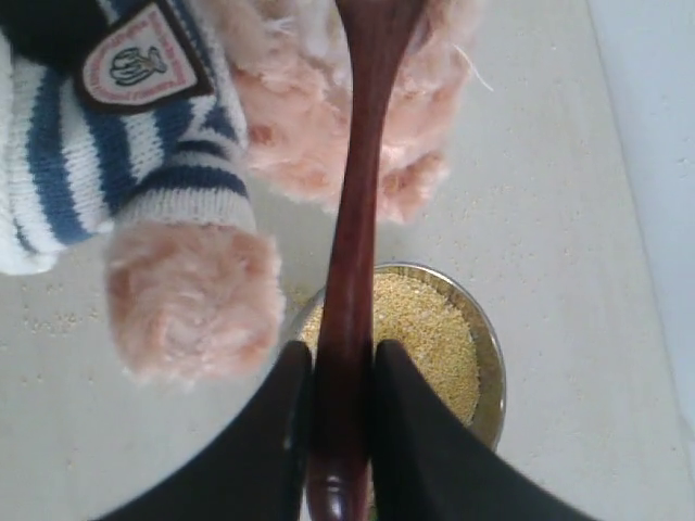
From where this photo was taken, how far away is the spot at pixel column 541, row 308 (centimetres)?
Approx. 41.6 centimetres.

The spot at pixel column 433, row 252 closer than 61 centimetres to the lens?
Yes.

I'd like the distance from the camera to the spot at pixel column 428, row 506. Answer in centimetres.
Approx. 6.2 centimetres.

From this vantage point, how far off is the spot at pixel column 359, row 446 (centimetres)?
Approx. 10.0 centimetres.

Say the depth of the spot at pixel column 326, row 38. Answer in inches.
Approx. 6.7 inches.

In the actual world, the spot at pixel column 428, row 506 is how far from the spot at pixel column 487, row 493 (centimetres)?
Approx. 0.9 centimetres.

